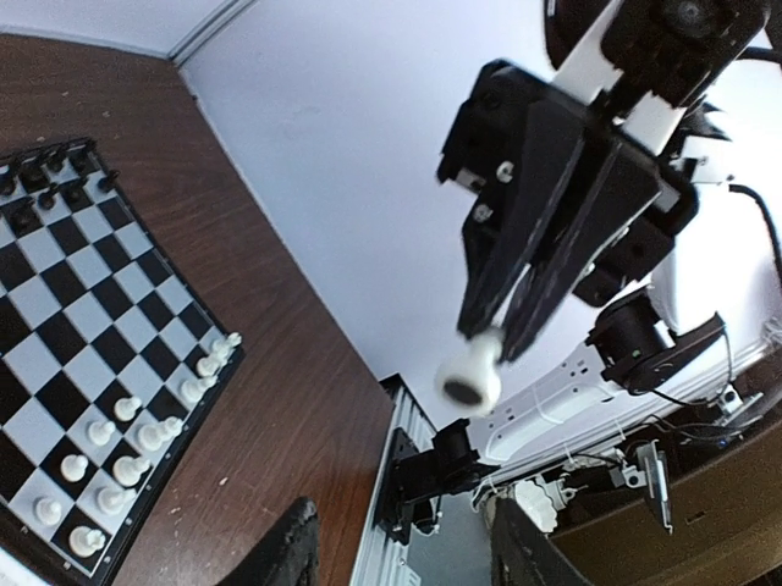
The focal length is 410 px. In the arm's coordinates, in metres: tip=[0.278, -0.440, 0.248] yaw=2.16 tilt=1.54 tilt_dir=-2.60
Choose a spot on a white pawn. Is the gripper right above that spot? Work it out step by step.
White pawn: at (86, 540)
Spot straight below the gripper: (82, 583)
Gap right in the picture ≈ -0.016 m
Gap up in the picture ≈ 0.020 m
Picture right, in the arm's axes = (cos(yaw), sin(yaw)) = (cos(2.16), sin(2.16)) = (-0.556, 0.831)
Picture up, in the arm's axes = (-sin(yaw), cos(yaw)) = (-0.831, -0.556)
Move = gap right * picture right + gap up * picture up = -0.016 * (-0.556, 0.831) + 0.020 * (-0.831, -0.556) = (-0.008, -0.024) m
Goal = tip + move = (0.278, -0.440) + (-0.008, -0.024) = (0.270, -0.464) m
Length of the move = sqrt((-0.008)^2 + (-0.024)^2) = 0.025 m
Lined up (within 0.02 m)? 0.025 >= 0.02, so no
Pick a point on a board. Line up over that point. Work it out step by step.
Board: at (104, 324)
Spot straight below the gripper: (82, 583)
Gap right in the picture ≈ -0.094 m (as if seen from straight overhead; perspective puts the point's pixel right of the landing spot)
Gap up in the picture ≈ 0.159 m
Picture right, in the arm's axes = (cos(yaw), sin(yaw)) = (cos(2.16), sin(2.16)) = (-0.556, 0.831)
Picture up, in the arm's axes = (-sin(yaw), cos(yaw)) = (-0.831, -0.556)
Move = gap right * picture right + gap up * picture up = -0.094 * (-0.556, 0.831) + 0.159 * (-0.831, -0.556) = (-0.080, -0.167) m
Goal = tip + move = (0.278, -0.440) + (-0.080, -0.167) = (0.198, -0.607) m
Length of the move = sqrt((-0.080)^2 + (-0.167)^2) = 0.185 m
Lined up already (within 0.02 m)? 0.185 >= 0.02, so no
